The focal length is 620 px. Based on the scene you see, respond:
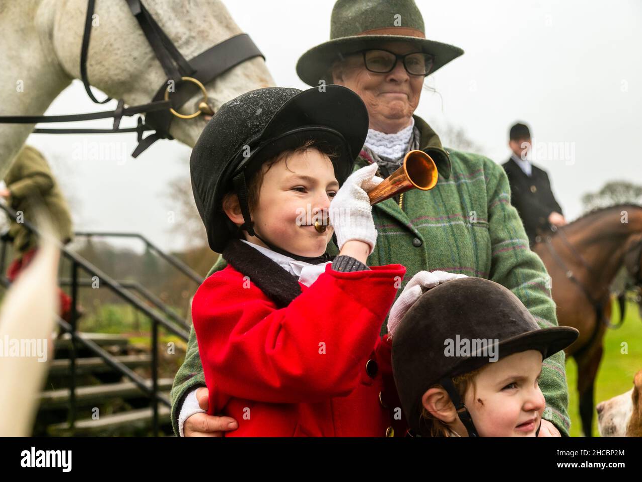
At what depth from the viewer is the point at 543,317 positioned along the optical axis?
5.80 ft

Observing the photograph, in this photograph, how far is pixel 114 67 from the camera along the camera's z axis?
2.66m

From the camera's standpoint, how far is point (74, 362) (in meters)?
4.51

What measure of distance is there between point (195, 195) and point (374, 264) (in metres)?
0.55

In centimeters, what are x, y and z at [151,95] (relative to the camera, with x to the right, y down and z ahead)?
(-73, -63, 270)

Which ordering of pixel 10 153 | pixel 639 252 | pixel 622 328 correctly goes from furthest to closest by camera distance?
pixel 622 328, pixel 639 252, pixel 10 153

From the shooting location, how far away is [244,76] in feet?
8.54

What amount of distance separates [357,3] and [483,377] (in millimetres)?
1296

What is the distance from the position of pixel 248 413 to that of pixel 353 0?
1.40 m

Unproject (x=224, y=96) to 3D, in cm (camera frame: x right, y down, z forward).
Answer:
(-40, -60, 259)

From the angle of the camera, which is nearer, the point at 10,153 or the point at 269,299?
the point at 269,299

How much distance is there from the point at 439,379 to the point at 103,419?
4248 mm

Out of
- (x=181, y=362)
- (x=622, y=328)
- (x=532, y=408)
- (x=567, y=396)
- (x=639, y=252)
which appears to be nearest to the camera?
(x=532, y=408)

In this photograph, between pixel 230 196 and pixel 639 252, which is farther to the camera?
pixel 639 252

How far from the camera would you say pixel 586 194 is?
595 centimetres

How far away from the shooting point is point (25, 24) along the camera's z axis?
8.69ft

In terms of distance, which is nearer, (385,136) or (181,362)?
(385,136)

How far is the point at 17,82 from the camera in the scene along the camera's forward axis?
2.61 meters

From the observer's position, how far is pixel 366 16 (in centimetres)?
200

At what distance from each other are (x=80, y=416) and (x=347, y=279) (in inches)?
191

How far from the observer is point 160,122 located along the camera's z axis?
2652 millimetres

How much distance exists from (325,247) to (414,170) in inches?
11.3

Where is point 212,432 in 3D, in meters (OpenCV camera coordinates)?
(-0.26, 0.46, 1.51)
